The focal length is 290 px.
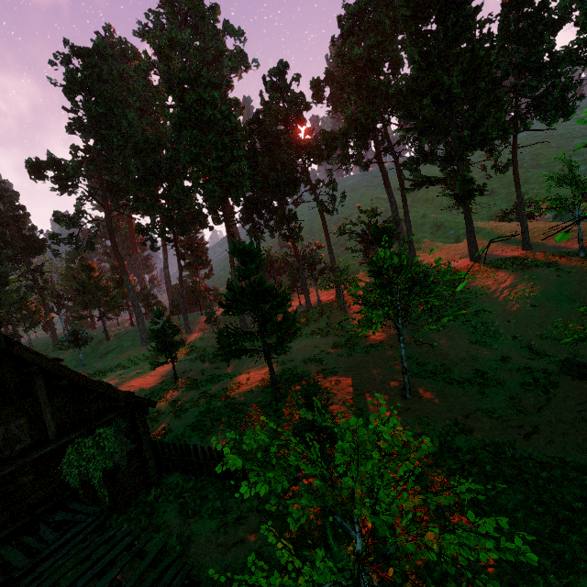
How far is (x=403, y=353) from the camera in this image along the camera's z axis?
14.4 meters

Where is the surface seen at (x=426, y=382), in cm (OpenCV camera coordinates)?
(729, 488, 1603)

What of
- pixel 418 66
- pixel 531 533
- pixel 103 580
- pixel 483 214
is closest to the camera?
pixel 103 580

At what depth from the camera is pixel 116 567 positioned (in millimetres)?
6574

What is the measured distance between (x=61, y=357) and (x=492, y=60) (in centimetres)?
5817

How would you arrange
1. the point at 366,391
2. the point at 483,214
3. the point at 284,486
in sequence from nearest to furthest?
the point at 284,486 < the point at 366,391 < the point at 483,214

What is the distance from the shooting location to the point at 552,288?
20234 millimetres

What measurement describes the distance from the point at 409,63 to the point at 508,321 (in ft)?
85.2

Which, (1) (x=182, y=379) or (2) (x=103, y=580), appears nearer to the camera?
(2) (x=103, y=580)

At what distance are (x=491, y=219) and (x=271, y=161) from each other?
116 feet

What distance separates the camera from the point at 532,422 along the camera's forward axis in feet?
39.7

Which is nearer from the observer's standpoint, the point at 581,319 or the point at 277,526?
the point at 277,526

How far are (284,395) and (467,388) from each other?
9476mm

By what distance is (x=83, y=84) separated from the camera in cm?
3416

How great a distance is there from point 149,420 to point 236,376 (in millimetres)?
6301

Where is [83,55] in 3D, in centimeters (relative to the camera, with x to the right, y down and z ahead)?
(-2455, -2788, 3438)

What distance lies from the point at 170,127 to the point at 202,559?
118ft

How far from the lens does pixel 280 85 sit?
35938mm

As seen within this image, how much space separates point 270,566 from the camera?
7410 millimetres

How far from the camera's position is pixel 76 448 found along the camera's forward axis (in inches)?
409

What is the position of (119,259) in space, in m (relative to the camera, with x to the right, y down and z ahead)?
(-21.47, -4.25, 36.25)

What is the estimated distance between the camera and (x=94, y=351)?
3869 centimetres

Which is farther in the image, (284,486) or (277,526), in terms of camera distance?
(277,526)
